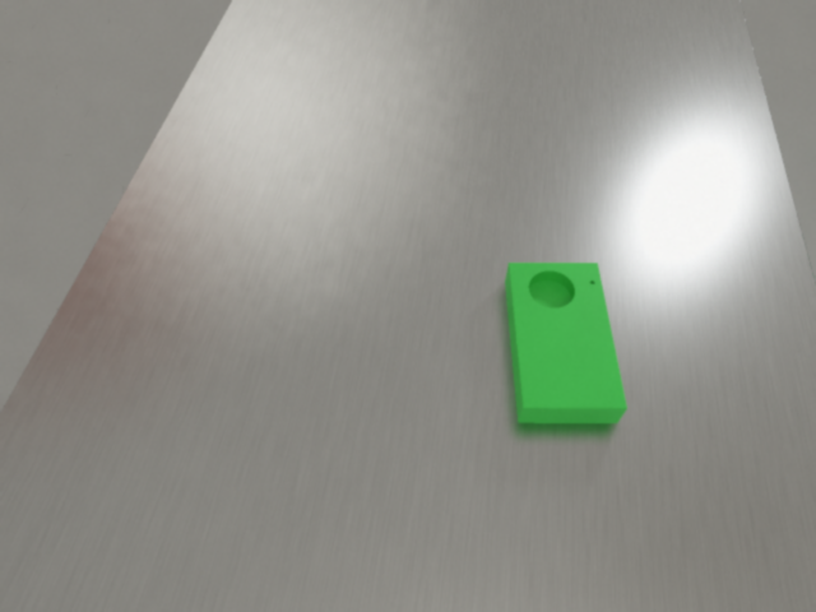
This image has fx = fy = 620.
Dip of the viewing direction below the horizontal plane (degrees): 56 deg
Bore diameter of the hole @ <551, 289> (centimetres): 3.7 cm
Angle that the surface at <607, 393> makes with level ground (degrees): 0 deg
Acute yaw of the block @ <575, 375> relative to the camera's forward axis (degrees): 2 deg
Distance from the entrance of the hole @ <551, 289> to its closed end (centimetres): 1.3 cm
